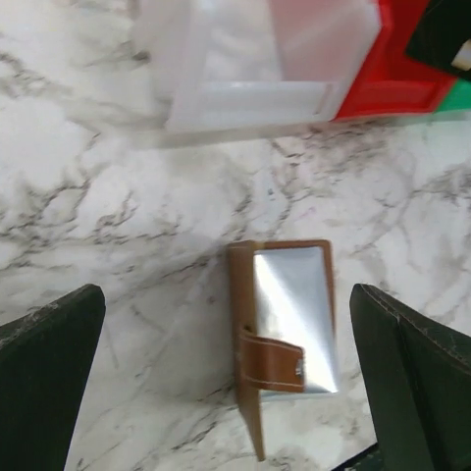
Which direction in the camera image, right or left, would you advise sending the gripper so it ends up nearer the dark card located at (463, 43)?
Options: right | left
right
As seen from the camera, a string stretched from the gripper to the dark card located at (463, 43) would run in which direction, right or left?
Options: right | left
right
